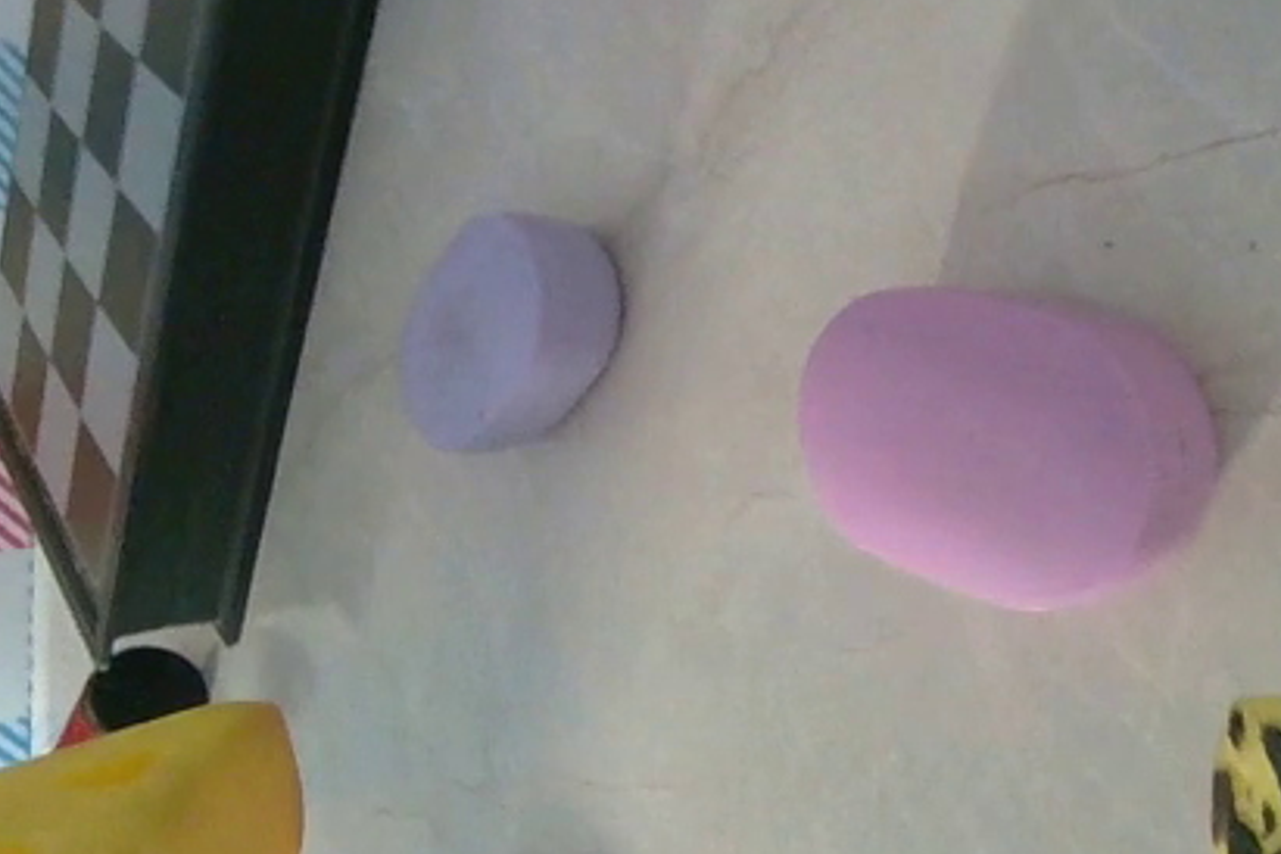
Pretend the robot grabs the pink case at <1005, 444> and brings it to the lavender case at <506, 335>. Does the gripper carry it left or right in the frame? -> Left.
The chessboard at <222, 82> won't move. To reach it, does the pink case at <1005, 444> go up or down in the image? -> Up.
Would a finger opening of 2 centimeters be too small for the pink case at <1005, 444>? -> Yes.
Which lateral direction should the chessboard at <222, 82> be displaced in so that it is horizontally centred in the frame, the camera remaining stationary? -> Right.
